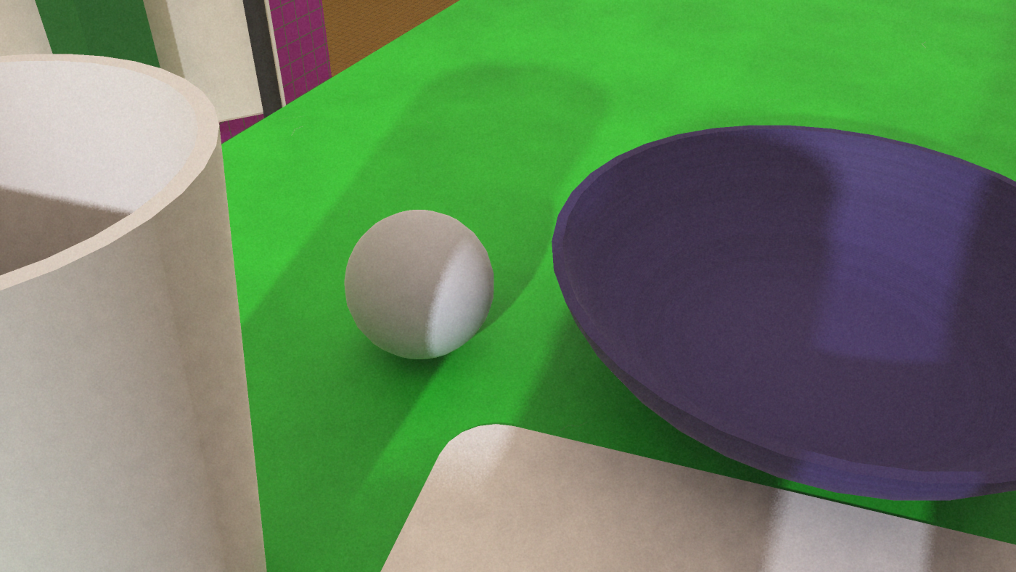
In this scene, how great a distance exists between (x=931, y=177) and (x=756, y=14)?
24.2 cm

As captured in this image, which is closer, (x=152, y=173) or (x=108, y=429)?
(x=108, y=429)

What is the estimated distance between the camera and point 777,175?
0.948 feet

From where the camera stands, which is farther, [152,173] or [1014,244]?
[1014,244]

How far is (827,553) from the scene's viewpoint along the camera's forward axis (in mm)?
199

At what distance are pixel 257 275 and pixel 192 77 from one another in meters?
0.988

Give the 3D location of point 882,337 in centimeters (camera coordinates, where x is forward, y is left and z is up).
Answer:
(25.4, -11.1, -1.5)

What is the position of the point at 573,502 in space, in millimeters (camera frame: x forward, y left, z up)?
(210, -16, -53)

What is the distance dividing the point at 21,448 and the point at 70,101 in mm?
68

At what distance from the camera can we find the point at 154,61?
1.072 m

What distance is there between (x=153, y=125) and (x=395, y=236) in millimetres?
90

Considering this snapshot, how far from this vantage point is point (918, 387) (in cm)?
23.7

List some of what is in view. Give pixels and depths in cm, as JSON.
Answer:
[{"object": "ball", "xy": [419, 284], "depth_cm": 22.5}]

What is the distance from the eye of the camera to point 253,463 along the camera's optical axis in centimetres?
16.5

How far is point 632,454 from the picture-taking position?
8.76 inches

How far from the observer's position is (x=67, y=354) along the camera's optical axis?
0.345ft

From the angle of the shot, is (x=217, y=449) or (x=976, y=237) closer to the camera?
(x=217, y=449)

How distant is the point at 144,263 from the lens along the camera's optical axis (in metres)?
0.108
